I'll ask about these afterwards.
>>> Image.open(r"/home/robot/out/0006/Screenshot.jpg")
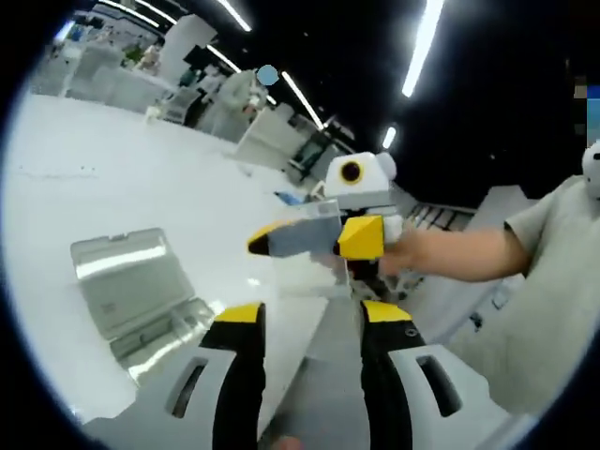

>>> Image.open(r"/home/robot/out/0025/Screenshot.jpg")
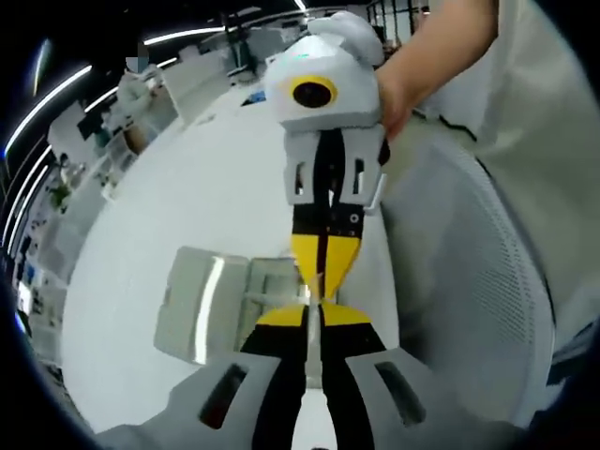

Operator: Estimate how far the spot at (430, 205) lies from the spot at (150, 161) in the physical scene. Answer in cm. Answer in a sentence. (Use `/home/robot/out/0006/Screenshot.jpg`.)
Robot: I get 646.5cm.
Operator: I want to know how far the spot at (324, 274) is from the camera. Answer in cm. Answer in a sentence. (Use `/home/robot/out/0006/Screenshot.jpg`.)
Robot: It's roughly 11.7cm from the lens.
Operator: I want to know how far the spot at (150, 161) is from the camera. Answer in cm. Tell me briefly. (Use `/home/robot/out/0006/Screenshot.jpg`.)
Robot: Depth: 46.3cm.
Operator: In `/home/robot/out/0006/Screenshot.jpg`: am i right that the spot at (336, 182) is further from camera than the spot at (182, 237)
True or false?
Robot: false
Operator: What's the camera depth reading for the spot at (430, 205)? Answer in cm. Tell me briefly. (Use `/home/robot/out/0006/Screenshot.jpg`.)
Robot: Looks like 532.1cm.
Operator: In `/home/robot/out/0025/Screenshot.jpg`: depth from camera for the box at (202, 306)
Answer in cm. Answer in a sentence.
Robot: Its depth is about 22.5cm.
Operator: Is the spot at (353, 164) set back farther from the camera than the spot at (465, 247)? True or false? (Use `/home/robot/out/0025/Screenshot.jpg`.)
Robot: false
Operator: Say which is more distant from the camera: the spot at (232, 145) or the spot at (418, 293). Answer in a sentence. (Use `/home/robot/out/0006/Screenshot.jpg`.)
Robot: The spot at (418, 293) is more distant.
